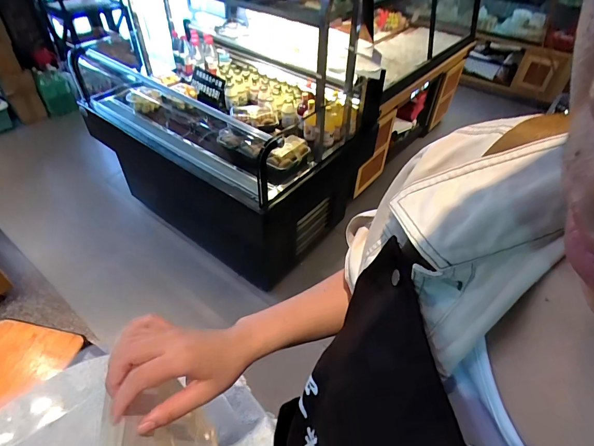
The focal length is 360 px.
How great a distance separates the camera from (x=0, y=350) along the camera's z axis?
101.2 centimetres

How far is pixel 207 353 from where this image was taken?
0.35 m

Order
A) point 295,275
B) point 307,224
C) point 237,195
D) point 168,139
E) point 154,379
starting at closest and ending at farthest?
point 154,379
point 237,195
point 168,139
point 307,224
point 295,275

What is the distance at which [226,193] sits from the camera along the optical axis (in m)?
1.30

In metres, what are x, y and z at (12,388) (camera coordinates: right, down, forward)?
(-0.751, 0.438, 0.941)

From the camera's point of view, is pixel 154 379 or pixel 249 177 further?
pixel 249 177

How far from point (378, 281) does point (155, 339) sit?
0.724 ft

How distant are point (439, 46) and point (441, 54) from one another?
0.173 ft

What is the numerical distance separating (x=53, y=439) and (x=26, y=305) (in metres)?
1.34

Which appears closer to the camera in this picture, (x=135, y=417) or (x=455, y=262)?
(x=455, y=262)

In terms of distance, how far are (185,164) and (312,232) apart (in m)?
0.68

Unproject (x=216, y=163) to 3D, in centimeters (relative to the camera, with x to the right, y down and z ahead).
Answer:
(-31.4, -23.1, 138.5)

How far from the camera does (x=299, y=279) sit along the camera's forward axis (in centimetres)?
185.6

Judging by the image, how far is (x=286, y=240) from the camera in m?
1.58

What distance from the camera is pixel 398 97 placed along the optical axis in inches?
80.85

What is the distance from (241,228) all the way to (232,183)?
21.5cm

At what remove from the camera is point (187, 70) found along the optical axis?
193.9 centimetres

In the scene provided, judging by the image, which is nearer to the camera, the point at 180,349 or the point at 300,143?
the point at 180,349

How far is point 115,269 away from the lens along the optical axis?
1.97 m

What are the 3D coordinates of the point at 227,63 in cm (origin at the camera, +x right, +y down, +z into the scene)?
(-36.2, -83.7, 186.4)

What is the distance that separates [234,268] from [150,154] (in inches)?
24.68

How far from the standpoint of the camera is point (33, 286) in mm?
1696

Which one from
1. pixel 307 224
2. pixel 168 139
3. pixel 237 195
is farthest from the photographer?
pixel 307 224
